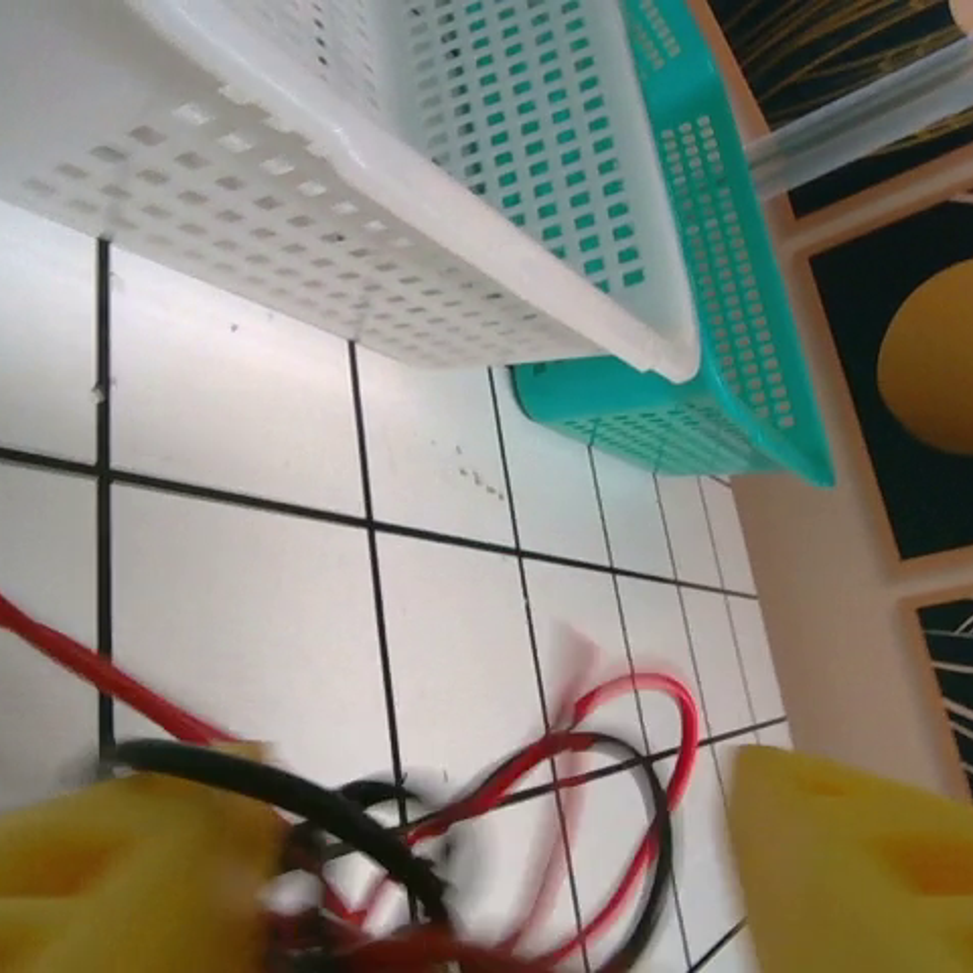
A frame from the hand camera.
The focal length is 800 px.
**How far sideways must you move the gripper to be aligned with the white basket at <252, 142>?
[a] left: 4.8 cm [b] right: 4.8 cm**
[a] left: 4.8 cm

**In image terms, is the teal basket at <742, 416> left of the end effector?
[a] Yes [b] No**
[b] No

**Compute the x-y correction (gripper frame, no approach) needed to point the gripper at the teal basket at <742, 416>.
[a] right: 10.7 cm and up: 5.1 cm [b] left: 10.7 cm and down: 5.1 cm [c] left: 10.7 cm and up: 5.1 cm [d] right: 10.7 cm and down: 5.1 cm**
[d] right: 10.7 cm and down: 5.1 cm

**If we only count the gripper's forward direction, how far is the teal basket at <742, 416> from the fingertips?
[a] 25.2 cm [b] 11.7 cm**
[a] 25.2 cm

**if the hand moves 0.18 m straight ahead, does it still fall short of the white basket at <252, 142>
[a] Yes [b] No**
[b] No

